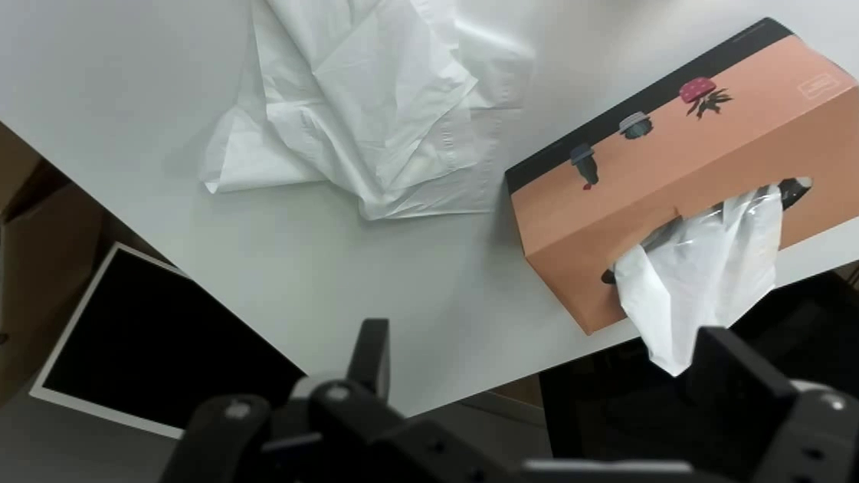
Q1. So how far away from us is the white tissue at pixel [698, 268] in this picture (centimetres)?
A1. 41.7 centimetres

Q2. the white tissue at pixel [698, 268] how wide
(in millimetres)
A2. 131 millimetres

